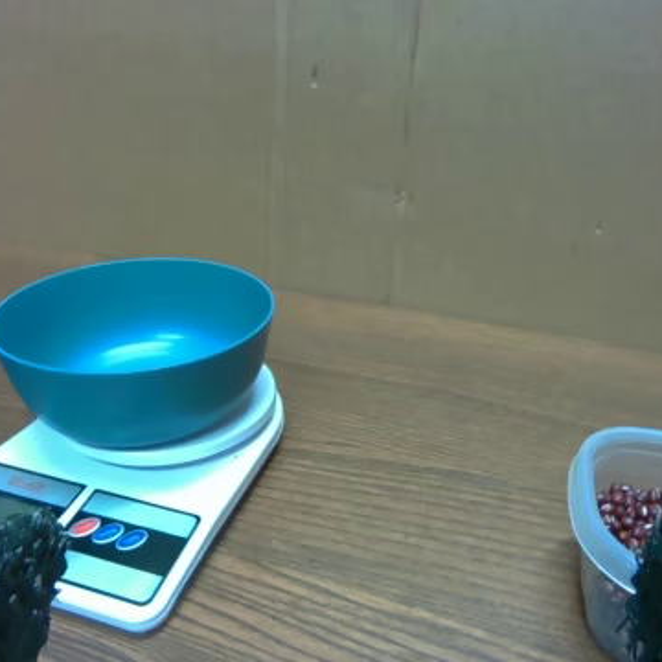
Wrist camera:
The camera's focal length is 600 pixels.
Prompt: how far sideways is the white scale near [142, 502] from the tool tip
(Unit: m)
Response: left: 0.120 metres

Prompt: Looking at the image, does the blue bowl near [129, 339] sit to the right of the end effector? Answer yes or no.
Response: no

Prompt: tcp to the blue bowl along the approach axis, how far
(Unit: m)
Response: around 0.328 metres

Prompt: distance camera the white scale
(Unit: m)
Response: around 0.330 metres

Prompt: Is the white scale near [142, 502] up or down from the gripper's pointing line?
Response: down

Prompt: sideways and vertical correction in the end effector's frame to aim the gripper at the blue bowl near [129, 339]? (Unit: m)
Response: left: 0.171 metres, down: 0.121 metres

